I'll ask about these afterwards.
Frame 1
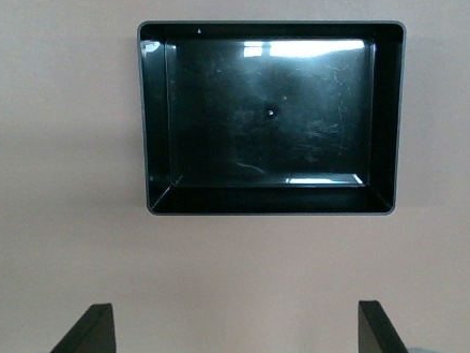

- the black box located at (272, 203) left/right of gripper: right
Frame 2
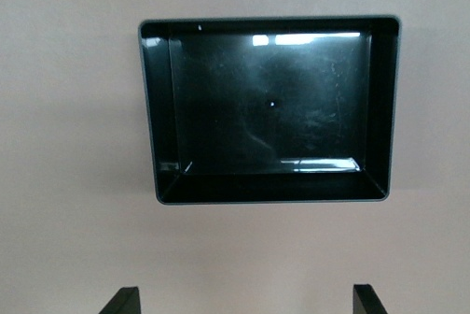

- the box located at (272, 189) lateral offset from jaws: 1.7 cm to the right
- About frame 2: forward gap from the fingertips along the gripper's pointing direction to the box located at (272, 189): 38.0 cm
